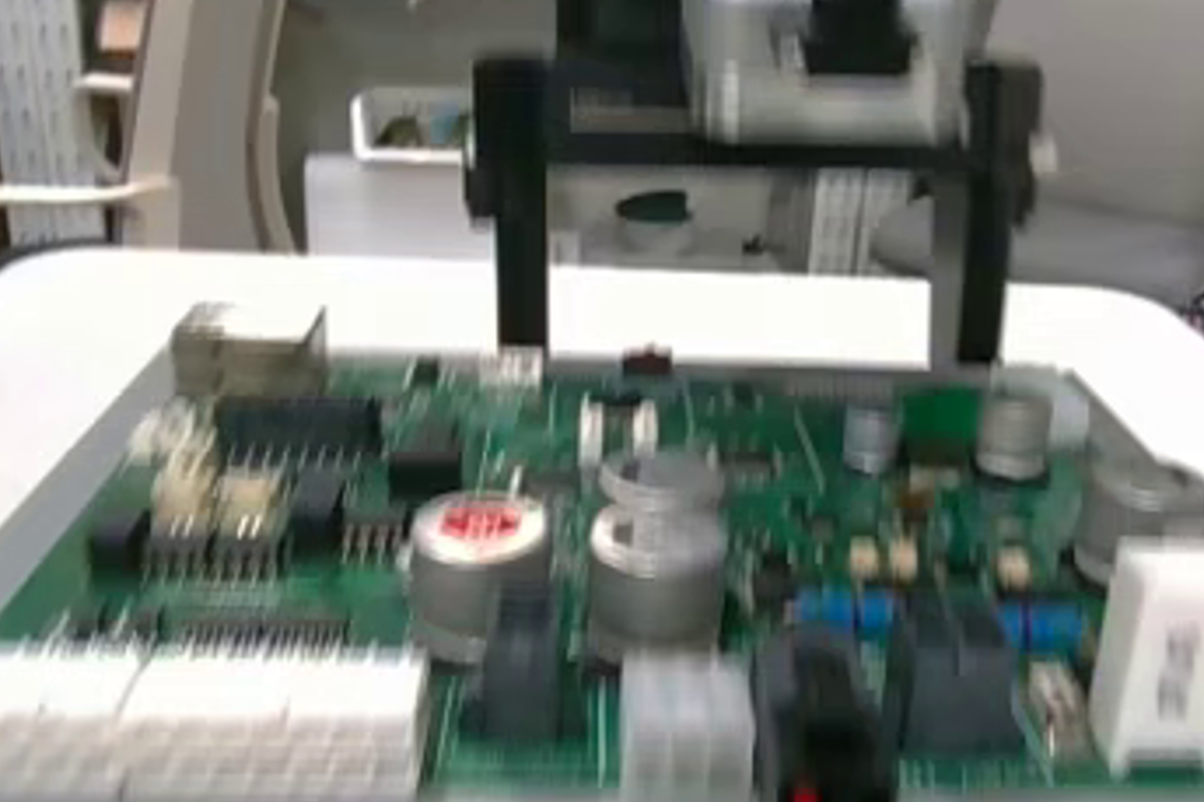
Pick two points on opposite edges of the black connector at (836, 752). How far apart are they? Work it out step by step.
Real size ≈ 1.5 cm
Opposite edges: (756, 756), (889, 750)
Apparent size = √((889 − 756)² + (756 − 750)²) = 133 px
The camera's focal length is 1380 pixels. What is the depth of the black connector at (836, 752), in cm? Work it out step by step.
Depth = focal length × real size ÷ apparent size = 1380 × 1.5 ÷ 133 = 15.6 cm
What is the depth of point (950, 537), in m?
0.22
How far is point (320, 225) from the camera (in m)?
2.54
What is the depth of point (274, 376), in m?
0.26
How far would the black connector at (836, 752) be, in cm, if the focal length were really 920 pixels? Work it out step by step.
Depth = focal length × real size ÷ apparent size = 920 × 1.5 ÷ 133 = 10.4 cm
